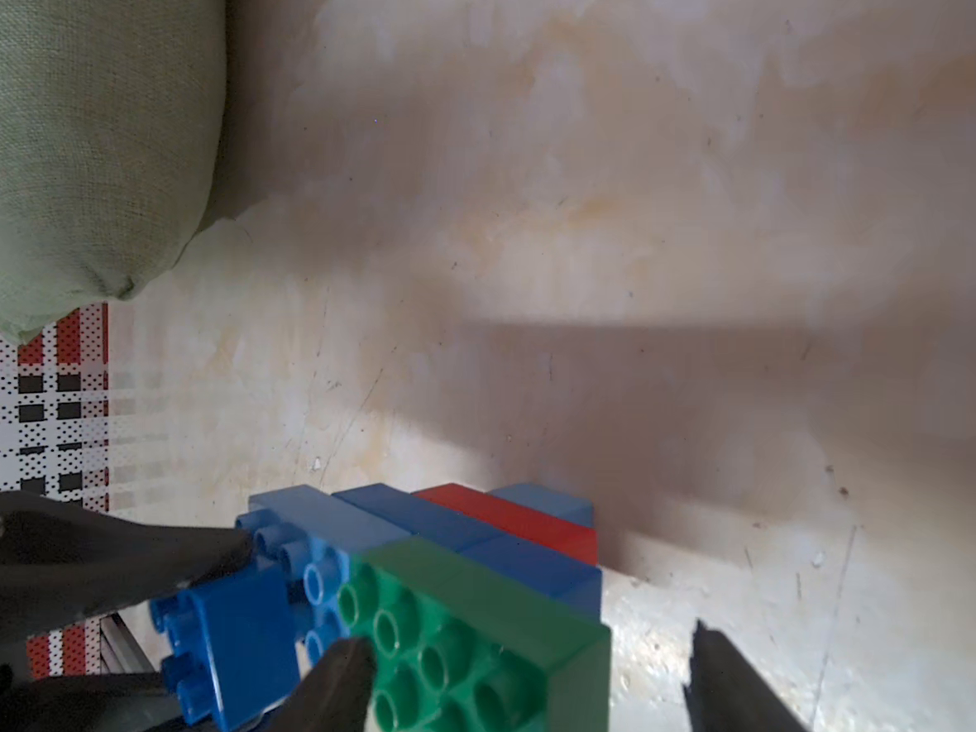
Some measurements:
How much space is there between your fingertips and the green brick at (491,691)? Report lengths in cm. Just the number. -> 0.9
